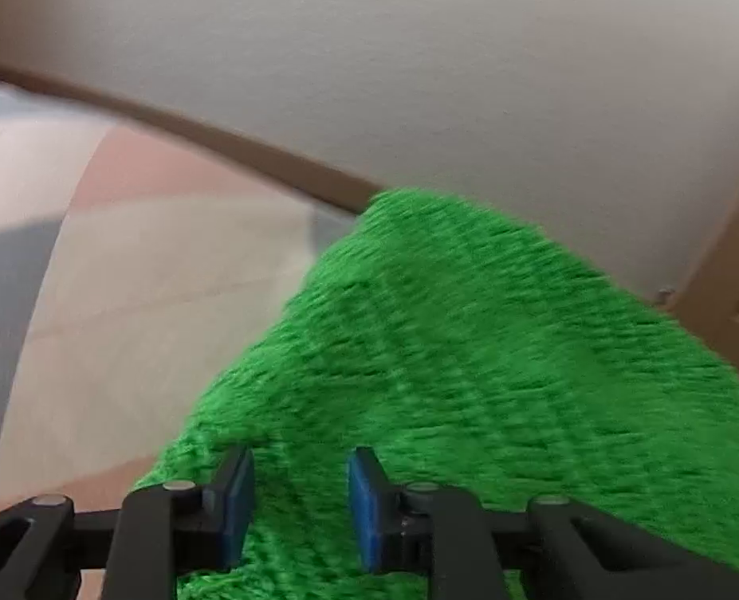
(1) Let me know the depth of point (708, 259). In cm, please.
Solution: I'd estimate 97.1 centimeters.
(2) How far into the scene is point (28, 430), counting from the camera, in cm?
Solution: That's 17.9 centimeters.
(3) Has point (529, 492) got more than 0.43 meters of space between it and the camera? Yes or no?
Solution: No.
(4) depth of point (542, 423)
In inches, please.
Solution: About 8.1 inches.
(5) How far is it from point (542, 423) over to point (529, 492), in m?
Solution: 0.031 meters
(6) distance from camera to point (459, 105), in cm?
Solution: I'd say 106.4 centimeters.
